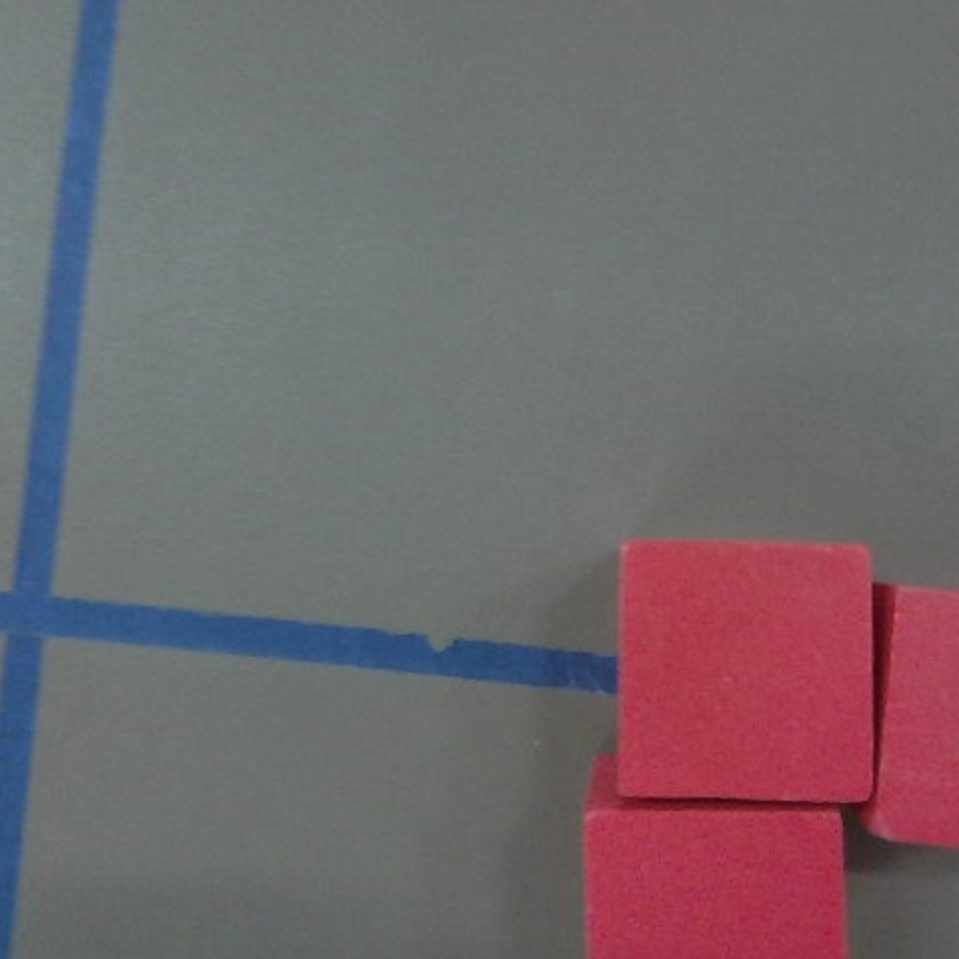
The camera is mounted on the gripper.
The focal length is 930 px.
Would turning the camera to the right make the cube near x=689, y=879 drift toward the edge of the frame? no
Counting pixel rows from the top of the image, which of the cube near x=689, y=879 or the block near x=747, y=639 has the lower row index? the block
